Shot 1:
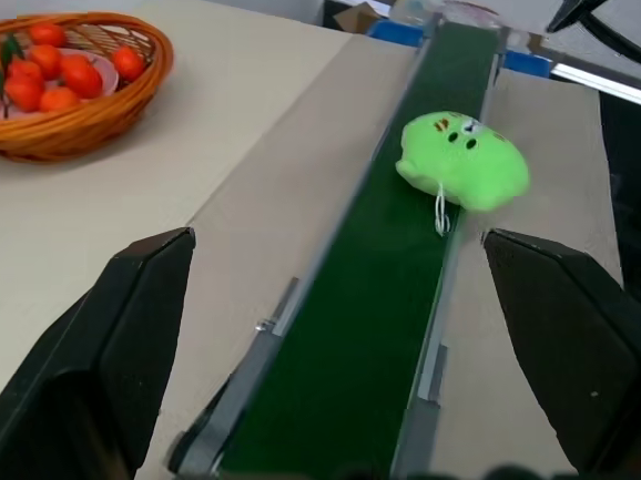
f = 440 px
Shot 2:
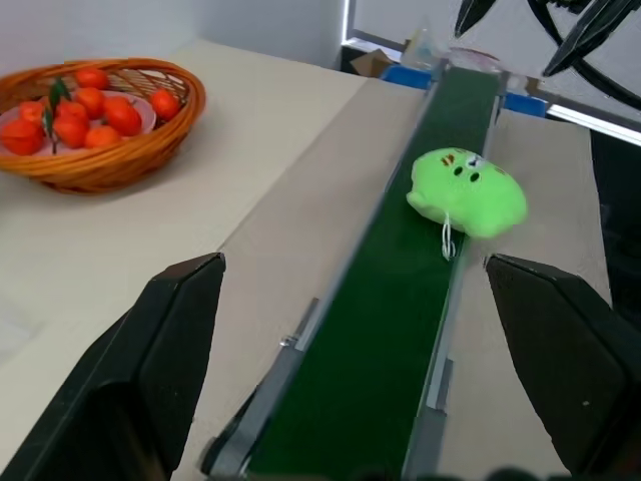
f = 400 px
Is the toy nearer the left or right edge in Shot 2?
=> right
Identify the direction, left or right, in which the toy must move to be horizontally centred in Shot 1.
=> left
